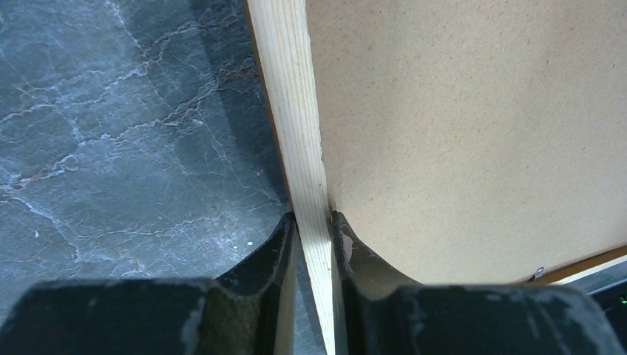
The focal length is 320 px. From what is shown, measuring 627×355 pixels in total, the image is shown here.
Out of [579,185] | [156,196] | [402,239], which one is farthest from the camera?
[579,185]

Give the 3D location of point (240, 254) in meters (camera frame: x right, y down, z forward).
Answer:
(-0.040, 0.039, 0.164)

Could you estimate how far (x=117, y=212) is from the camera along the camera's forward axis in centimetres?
12.7

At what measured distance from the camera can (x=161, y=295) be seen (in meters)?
0.033

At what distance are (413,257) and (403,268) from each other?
0.011 m

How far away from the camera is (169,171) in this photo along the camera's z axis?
0.122 m

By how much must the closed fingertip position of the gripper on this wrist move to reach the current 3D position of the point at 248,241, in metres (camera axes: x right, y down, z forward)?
(-0.033, 0.013, 0.011)

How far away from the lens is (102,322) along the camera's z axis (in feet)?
0.102

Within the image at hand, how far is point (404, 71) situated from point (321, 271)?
0.275 ft

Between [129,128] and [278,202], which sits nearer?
[129,128]

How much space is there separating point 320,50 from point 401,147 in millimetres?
61

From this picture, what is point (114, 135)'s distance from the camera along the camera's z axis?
0.354ft

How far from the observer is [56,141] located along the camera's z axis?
10.3cm

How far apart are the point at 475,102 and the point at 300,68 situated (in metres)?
0.087

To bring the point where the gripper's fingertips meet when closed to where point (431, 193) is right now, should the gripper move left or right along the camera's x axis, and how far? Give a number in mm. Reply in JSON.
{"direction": "right", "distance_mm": 63}

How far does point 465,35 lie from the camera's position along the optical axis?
0.398 ft

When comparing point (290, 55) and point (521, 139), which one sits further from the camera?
point (521, 139)

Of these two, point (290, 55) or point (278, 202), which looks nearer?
point (290, 55)

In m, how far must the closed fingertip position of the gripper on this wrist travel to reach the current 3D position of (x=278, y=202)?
0.018

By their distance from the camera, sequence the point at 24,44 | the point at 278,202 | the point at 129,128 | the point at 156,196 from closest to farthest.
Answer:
the point at 24,44
the point at 129,128
the point at 156,196
the point at 278,202

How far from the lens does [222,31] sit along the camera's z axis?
0.098 meters

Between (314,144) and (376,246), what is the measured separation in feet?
0.310

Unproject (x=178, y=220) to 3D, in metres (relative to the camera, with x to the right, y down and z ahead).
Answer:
(-0.061, 0.018, 0.139)

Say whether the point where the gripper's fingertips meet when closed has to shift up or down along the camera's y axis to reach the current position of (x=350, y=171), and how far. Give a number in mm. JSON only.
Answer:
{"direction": "up", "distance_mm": 22}

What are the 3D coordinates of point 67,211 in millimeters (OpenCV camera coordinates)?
(-95, 12, 120)

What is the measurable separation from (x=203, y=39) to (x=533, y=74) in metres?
0.141

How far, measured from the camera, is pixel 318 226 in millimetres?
121
